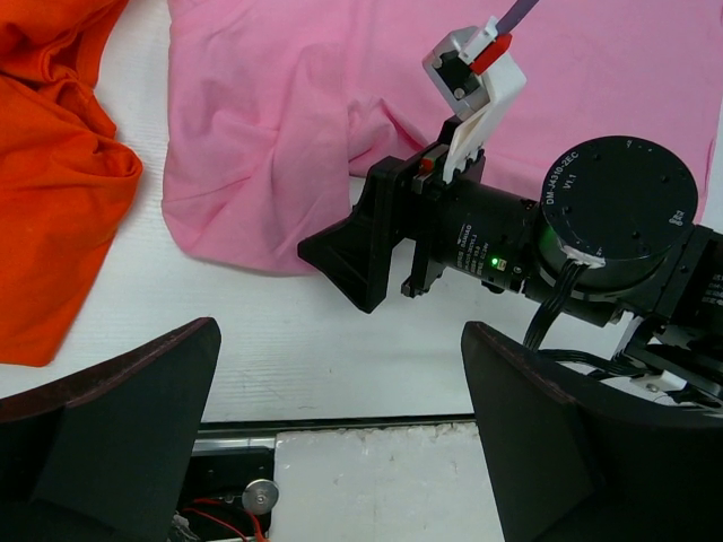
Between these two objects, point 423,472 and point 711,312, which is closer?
point 711,312

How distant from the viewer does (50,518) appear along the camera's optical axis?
0.070 metres

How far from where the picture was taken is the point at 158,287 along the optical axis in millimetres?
337

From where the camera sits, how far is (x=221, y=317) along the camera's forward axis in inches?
13.83

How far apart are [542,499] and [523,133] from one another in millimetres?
400

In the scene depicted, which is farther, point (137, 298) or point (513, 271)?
point (137, 298)

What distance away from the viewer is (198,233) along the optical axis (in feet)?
1.117

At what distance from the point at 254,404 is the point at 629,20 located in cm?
53.2

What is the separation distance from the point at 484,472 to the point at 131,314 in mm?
347

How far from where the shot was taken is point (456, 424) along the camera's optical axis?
0.416m

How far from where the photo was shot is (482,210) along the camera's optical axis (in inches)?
9.75

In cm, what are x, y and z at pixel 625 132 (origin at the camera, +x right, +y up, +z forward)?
(28.2, 15.3, 45.9)

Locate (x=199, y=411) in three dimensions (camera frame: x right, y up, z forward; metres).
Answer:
(-0.049, -0.041, 0.135)

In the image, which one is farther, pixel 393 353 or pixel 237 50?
pixel 393 353

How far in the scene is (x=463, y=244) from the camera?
0.830ft

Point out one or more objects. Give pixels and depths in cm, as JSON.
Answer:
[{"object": "orange t-shirt", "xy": [57, 171], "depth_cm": 27.3}]

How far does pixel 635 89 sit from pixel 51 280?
56.3cm

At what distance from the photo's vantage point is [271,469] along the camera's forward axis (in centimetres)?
36.7
